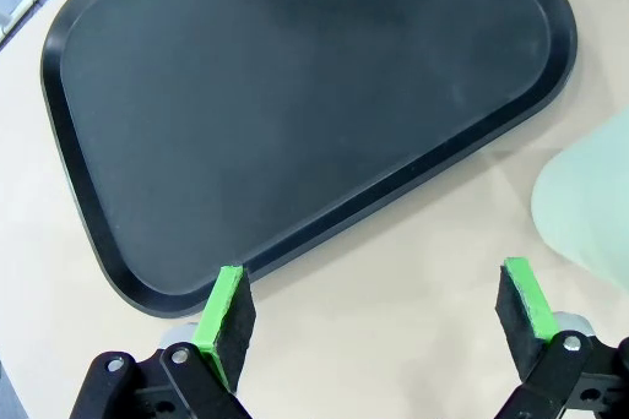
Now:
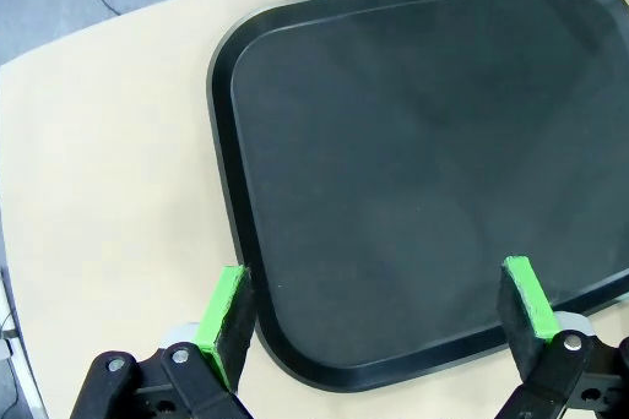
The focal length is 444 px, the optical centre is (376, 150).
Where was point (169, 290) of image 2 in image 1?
[56, 255]
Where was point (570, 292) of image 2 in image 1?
[411, 152]
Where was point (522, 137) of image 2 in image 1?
[305, 2]
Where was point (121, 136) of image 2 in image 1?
[10, 143]
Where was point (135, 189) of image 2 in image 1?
[23, 180]
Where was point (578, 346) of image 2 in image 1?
on the gripper
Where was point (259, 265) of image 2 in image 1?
[100, 209]
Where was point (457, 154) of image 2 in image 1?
[239, 45]
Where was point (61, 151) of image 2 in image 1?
out of view
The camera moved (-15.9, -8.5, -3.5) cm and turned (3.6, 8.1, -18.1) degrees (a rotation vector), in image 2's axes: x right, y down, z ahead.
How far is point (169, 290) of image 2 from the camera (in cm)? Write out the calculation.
In image 1: (56, 255)
Lens distortion: too large to triangulate
Depth by eye ≈ 26.9 cm
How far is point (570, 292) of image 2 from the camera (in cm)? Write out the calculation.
In image 1: (411, 152)
Lens distortion: too large to triangulate
Depth by eye ≈ 28.9 cm
